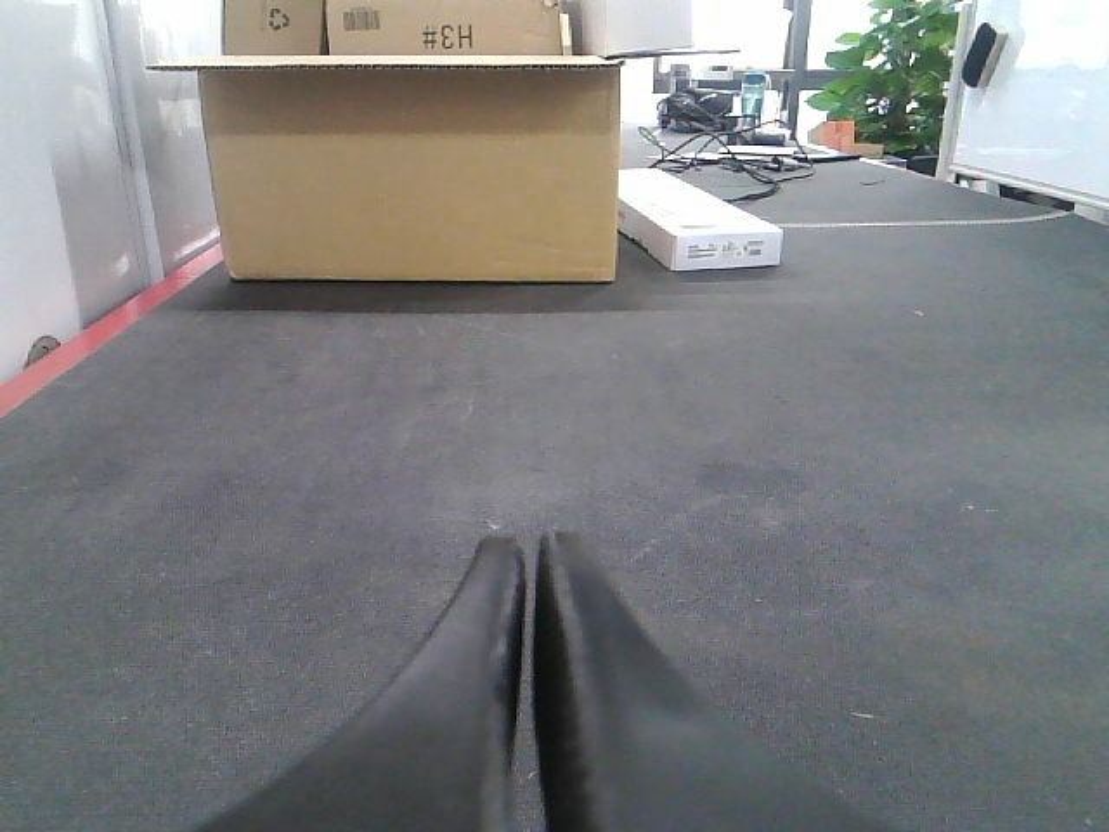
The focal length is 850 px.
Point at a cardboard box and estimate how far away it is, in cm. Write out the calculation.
Location: (364, 169)
Endpoints: (212, 168), (616, 168)
Apparent size = 616 - 212 = 404 px
Real size ~ 44.4 cm
Depth = focal length * real size / apparent size = 850 * 44.4 / 404 = 93.4 cm
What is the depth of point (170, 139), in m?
1.136
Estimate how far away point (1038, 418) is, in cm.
62.5
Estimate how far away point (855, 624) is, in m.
0.404
